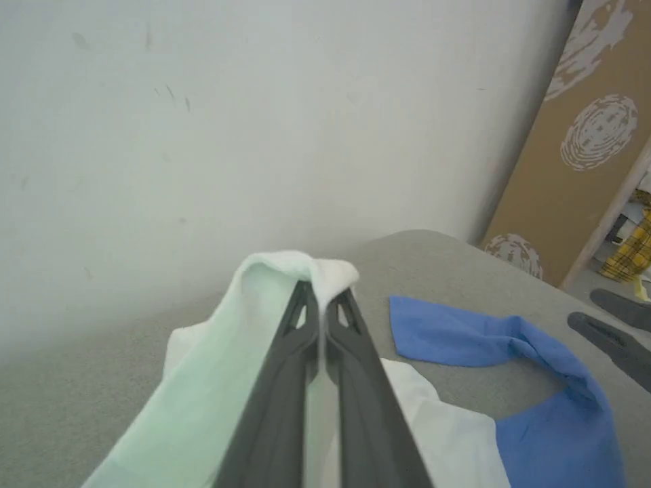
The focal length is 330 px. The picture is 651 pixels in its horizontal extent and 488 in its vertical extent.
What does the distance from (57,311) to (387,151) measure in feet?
1.962

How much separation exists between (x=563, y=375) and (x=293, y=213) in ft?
1.473

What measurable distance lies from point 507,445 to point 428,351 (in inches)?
3.73

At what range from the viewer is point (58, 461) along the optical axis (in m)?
0.206

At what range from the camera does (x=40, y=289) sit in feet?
1.368

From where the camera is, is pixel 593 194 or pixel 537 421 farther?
pixel 593 194

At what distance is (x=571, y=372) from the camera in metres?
0.293

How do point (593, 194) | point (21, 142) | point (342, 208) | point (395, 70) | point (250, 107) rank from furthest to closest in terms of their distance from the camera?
point (593, 194)
point (342, 208)
point (395, 70)
point (250, 107)
point (21, 142)

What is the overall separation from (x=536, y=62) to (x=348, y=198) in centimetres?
64.7

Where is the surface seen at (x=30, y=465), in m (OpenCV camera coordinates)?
(-0.181, 0.137, 0.203)

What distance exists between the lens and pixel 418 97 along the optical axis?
0.641m

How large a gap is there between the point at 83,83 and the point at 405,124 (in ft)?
1.724

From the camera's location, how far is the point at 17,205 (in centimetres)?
35.9

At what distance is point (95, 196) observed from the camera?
0.402 meters

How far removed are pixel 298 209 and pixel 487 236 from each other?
687mm

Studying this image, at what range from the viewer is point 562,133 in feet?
2.654

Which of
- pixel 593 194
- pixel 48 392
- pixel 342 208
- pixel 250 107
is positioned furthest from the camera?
pixel 593 194

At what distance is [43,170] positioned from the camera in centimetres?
35.6

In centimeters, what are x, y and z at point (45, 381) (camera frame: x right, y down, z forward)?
(-21.5, 10.6, 25.7)

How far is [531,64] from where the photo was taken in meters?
0.820

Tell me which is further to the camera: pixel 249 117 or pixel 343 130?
pixel 343 130

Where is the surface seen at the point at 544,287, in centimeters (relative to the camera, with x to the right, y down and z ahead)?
(30.9, 6.1, 46.3)

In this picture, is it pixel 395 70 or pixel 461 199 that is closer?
pixel 395 70
